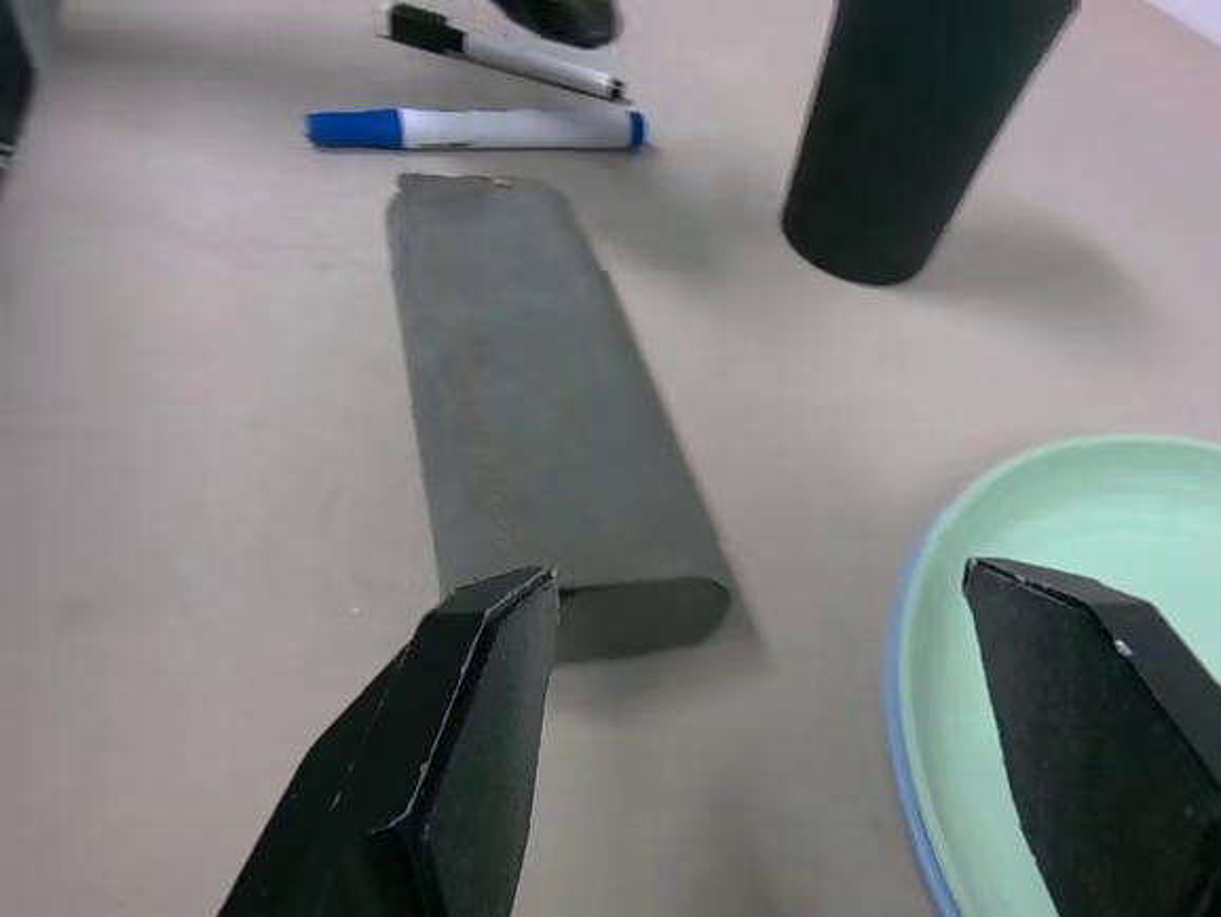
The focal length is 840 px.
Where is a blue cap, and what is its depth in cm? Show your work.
Position in the image: (377, 127)
Opposite edges: (307, 128), (402, 128)
Size in pixels = 402 - 307 = 95 px
Actual size: about 3.2 cm
Depth = focal length * actual size / size in pixels = 840 * 3.2 / 95 = 28.3 cm
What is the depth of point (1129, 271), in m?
0.34
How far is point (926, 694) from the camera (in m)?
0.17
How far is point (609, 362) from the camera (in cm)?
20.6
